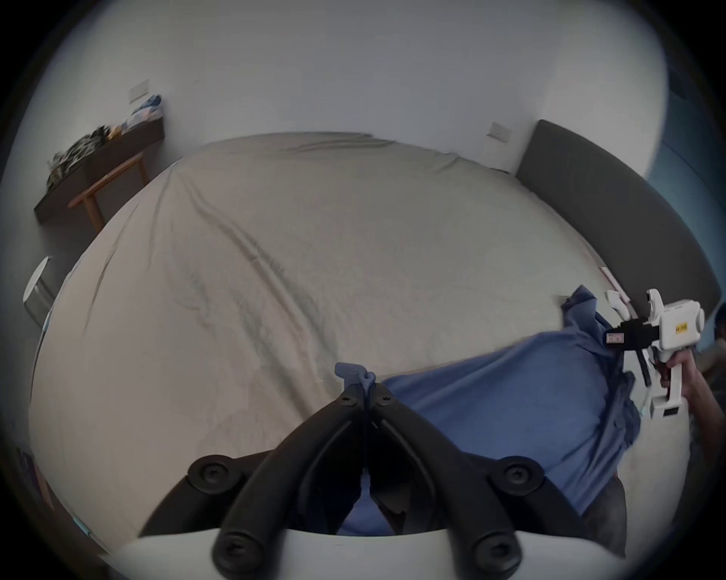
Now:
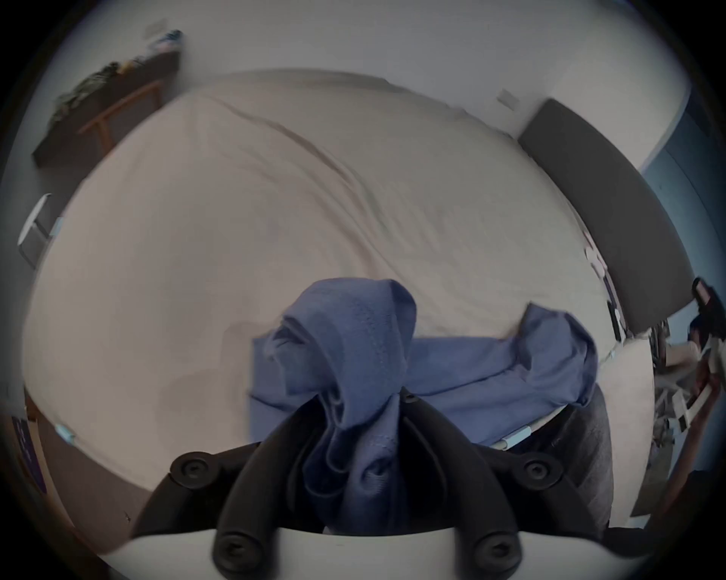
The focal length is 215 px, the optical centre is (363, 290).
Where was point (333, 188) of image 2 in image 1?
[301, 346]
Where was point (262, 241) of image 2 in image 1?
[221, 439]
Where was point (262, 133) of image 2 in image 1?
[225, 249]
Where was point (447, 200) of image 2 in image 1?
[457, 317]
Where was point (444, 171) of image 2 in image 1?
[450, 263]
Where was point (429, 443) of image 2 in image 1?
on the gripper
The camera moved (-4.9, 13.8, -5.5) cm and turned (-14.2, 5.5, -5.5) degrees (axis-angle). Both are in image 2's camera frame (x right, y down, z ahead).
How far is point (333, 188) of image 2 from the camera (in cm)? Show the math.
Match in image 1: (301, 346)
Lens distortion: too large to triangulate
Depth ≈ 27.2 cm
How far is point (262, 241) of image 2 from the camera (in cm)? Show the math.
Match in image 1: (221, 439)
Lens distortion: too large to triangulate
Depth ≈ 20.6 cm
